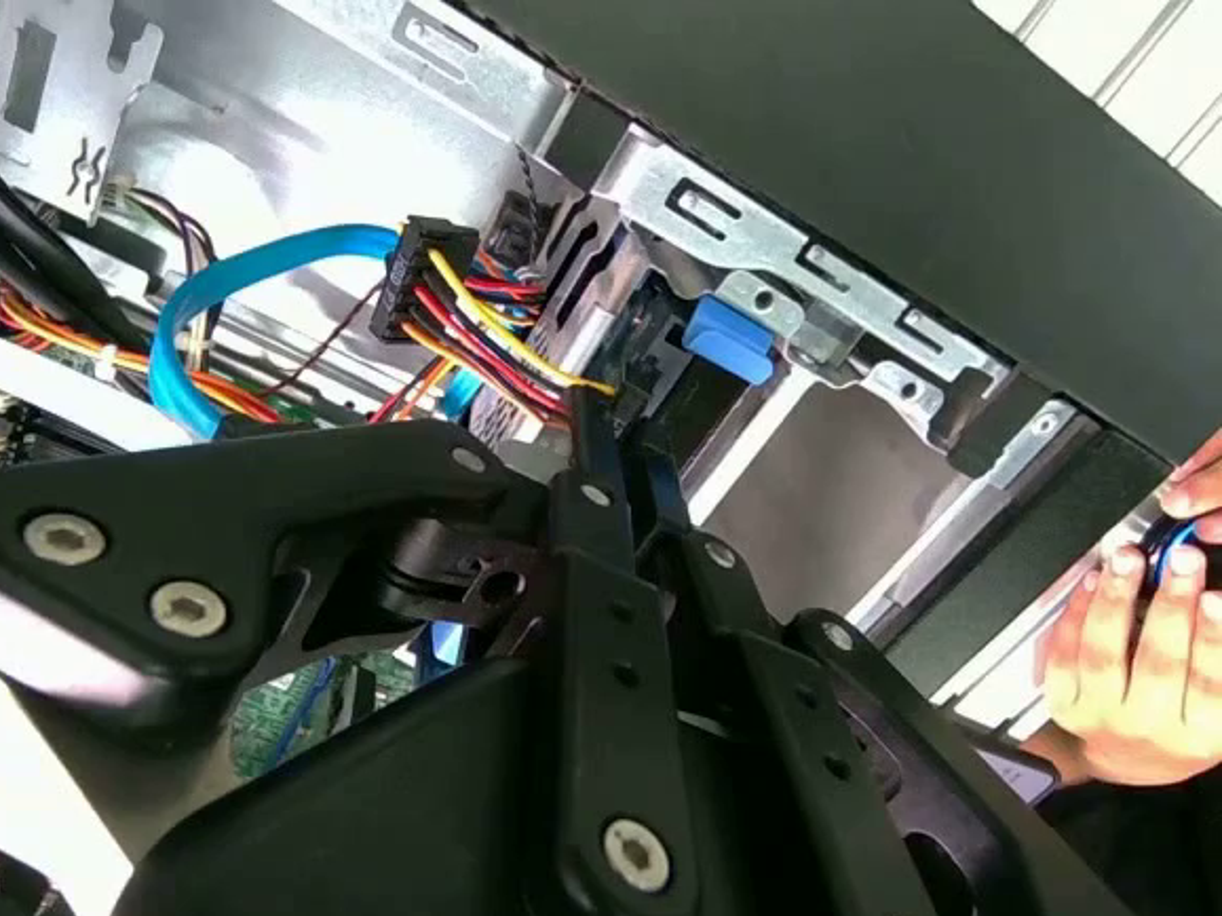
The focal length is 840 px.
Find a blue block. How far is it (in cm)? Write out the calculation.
Location: (722, 336)
Edges: (692, 319), (772, 362)
Span in the image = √((772 - 692)² + (362 - 319)²) = 91 px
True span ≈ 1.6 cm
Distance from the camera = focal length · true span / span in the image = 840 · 1.6 / 91 = 14.8 cm
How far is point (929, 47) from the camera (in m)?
0.12
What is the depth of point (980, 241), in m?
0.13
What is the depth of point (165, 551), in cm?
7.4
